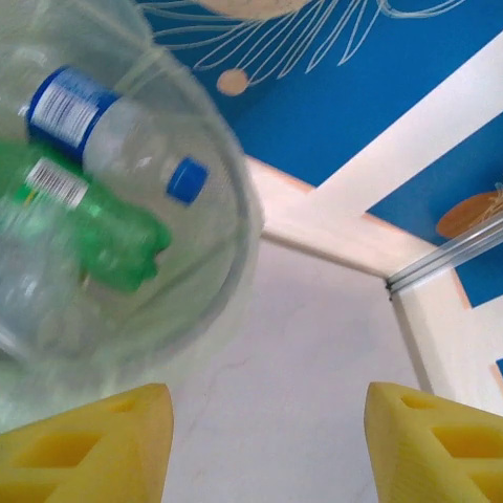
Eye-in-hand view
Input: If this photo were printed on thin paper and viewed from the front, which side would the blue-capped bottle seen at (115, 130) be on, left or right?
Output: Left
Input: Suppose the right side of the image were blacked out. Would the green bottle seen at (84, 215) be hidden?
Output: No
